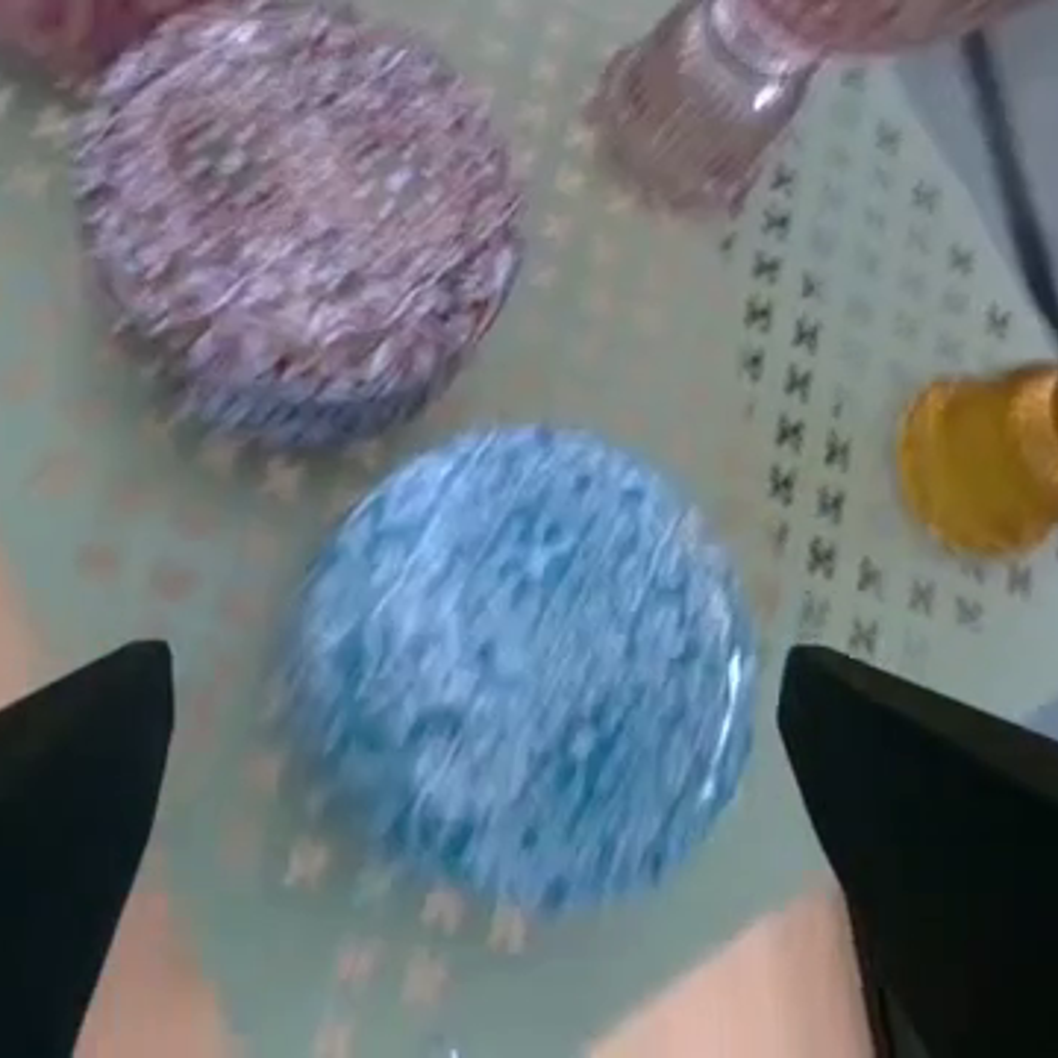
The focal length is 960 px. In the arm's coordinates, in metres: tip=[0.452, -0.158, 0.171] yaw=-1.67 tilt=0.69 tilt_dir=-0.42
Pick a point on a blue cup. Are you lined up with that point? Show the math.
Blue cup: pixel (524, 662)
Where the gripper would land, going straight down: (476, 691)
Offset right in the picture ≈ 0.007 m
Offset up in the picture ≈ 0.004 m
Picture right, in the arm's axes = (cos(yaw), sin(yaw)) = (cos(-1.67), sin(-1.67)) = (-0.099, -0.995)
Picture up, in the arm's axes = (-sin(yaw), cos(yaw)) = (0.995, -0.099)
Move = offset right * picture right + offset up * picture up = 0.007 * (-0.099, -0.995) + 0.004 * (0.995, -0.099) = (0.003, -0.007) m
Goal = tip + move = (0.452, -0.158) + (0.003, -0.007) = (0.455, -0.165) m
Distance to move = sqrt(0.003^2 + (-0.007)^2) = 0.008 m
Lined up (within 0.02 m)? 0.008 < 0.02, so yes
